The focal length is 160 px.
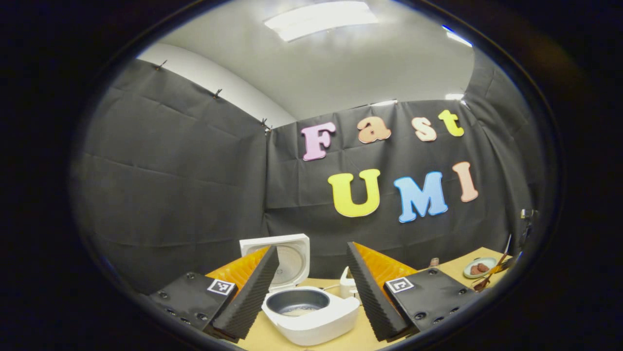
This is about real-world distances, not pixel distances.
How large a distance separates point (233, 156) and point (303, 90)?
2.28 meters

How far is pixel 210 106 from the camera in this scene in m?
0.88

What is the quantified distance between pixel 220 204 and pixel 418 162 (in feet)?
4.51

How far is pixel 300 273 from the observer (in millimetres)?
529

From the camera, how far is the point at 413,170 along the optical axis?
89.1 centimetres

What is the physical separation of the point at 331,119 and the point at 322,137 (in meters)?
0.23

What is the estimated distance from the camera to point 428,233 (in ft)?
2.39

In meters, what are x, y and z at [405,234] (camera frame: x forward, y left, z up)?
(0.794, -0.595, -0.421)

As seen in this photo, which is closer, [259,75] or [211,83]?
[211,83]

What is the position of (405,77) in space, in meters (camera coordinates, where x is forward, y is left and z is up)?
(1.791, -1.642, 1.963)

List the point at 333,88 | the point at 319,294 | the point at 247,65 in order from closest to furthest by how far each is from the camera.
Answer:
1. the point at 319,294
2. the point at 247,65
3. the point at 333,88

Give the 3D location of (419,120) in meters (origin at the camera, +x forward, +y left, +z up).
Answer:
(0.971, -0.890, 0.525)

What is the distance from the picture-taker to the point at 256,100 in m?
2.37

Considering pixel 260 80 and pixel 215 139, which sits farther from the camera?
pixel 260 80

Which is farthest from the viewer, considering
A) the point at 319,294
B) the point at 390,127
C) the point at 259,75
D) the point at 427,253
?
the point at 259,75

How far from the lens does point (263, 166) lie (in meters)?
1.39

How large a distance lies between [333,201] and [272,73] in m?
2.58

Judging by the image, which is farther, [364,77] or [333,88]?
[333,88]

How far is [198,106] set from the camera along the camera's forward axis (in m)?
0.76

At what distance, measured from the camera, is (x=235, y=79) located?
1.92 m

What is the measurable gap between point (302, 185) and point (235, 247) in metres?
0.72

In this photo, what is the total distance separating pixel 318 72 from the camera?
81.33 inches

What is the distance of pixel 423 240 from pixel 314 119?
1468 millimetres
